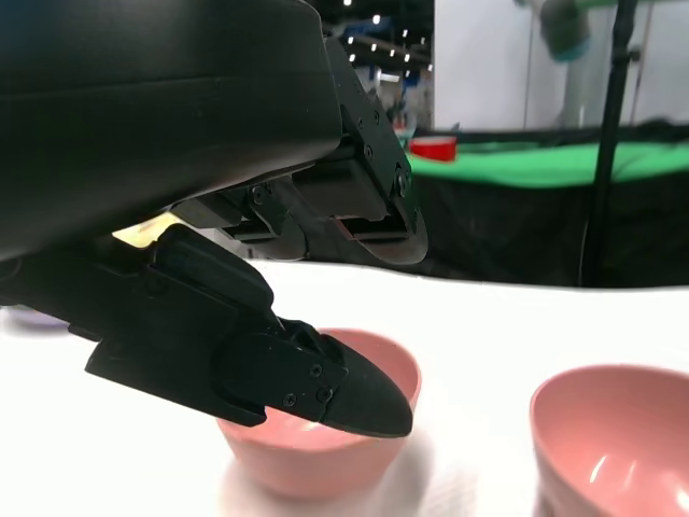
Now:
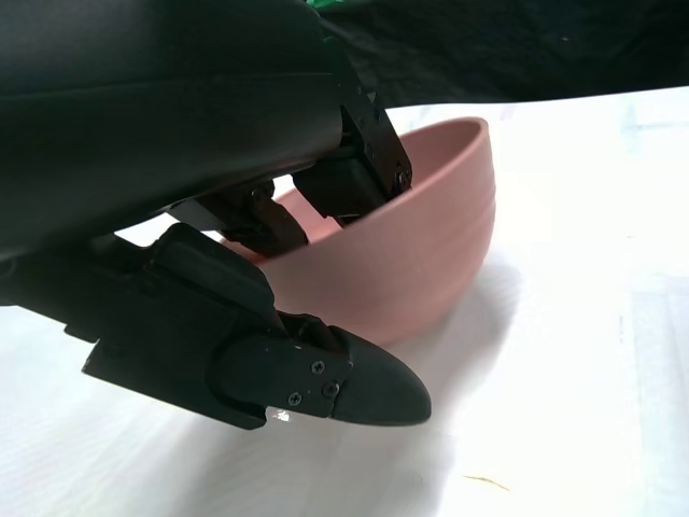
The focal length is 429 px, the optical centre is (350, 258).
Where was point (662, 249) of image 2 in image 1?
[493, 408]
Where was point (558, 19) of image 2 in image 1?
[466, 208]
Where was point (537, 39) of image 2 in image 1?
[451, 219]
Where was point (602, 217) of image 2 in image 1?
[463, 380]
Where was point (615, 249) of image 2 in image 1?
[465, 406]
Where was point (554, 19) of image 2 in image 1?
[463, 208]
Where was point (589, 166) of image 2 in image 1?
[463, 338]
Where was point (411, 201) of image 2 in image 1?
hidden
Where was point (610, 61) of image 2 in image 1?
[504, 244]
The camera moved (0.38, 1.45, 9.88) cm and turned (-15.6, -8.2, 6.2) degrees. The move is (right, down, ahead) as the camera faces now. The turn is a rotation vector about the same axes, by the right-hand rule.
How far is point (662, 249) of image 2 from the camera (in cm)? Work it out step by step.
In image 1: (493, 408)
Lens distortion: small
With the camera's turn undone = (493, 408) rotated by (15.6, 8.2, -6.2) degrees = (565, 271)
Shift in x = 565 - 662 = -97 px
Pixels from centre = 565 - 350 = 215 px
Depth = (focal length * move right - pixels from centre * move ahead) / shift = (429 * 0.38 - 215 * 9.88) / (-97) = (163.02 - 2124.2) / (-97) = -1961.18 / (-97) = 20.2 cm
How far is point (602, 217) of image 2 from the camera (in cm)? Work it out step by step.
In image 1: (463, 380)
Lens distortion: small
With the camera's turn undone = (463, 380) rotated by (15.6, 8.2, -6.2) degrees = (533, 247)
Shift in x = 533 - 602 = -69 px
Pixels from centre = 533 - 350 = 183 px
Depth = (focal length * move right - pixels from centre * move ahead) / shift = (429 * 0.38 - 183 * 9.88) / (-69) = (163.02 - 1808.04) / (-69) = -1645.02 / (-69) = 23.8 cm
